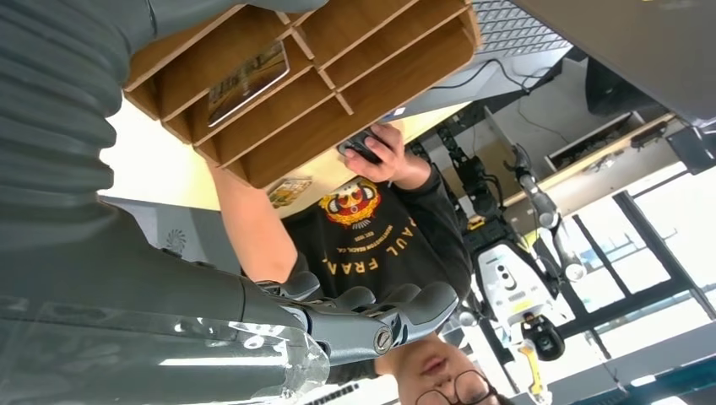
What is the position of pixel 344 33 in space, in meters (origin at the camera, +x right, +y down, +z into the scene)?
(-0.007, -0.097, 0.201)

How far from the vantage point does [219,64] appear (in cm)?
19.9

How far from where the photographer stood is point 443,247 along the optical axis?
0.748 m

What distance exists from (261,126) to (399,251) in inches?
20.56

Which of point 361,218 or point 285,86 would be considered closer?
point 285,86

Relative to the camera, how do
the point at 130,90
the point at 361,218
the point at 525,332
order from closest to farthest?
the point at 130,90 → the point at 361,218 → the point at 525,332

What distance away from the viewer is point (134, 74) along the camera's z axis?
0.609 ft

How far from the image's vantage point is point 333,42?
202 mm

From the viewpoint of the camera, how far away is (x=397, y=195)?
0.755 m

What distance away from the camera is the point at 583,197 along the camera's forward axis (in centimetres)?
266.7

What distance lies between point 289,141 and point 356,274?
48.3 cm

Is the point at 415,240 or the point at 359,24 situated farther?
the point at 415,240

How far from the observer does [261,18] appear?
0.195 m

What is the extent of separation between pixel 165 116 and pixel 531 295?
6.240ft

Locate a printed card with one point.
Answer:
(247, 75)

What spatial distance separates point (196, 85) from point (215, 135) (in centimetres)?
4.3

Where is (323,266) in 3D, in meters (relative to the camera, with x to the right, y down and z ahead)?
(-0.064, 0.114, 0.705)

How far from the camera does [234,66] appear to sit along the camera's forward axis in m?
0.197
